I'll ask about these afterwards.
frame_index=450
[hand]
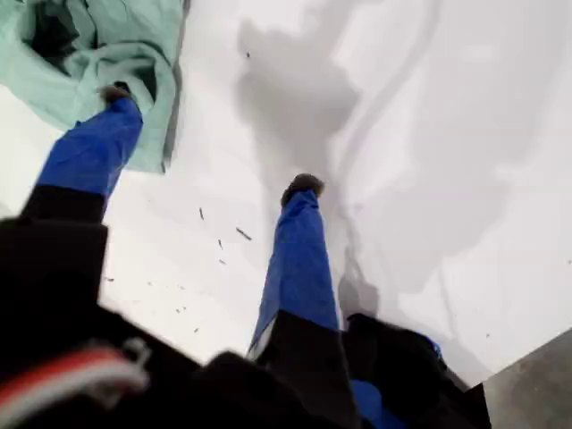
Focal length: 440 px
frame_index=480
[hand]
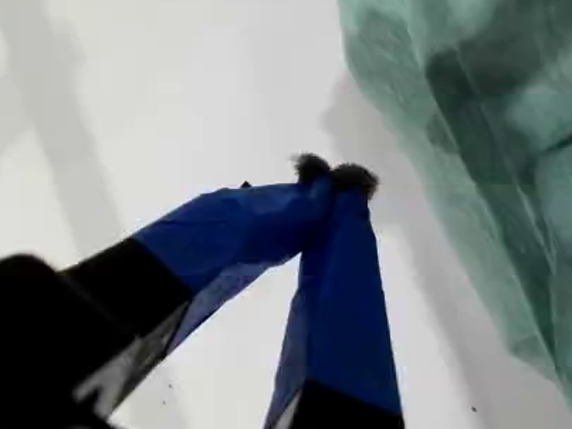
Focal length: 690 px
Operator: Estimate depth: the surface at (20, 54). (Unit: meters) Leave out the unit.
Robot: 0.287
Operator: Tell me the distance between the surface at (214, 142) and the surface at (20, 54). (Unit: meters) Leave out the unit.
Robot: 0.100
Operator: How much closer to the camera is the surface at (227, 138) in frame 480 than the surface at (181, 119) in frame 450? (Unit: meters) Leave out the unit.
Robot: 0.104
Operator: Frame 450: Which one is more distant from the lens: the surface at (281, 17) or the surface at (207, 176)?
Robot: surface at (207, 176)
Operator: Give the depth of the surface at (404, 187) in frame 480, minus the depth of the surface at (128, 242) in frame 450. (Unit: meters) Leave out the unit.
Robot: -0.186
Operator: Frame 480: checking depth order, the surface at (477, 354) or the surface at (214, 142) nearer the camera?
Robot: surface at (477, 354)
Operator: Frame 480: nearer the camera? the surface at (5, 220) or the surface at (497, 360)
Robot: surface at (497, 360)
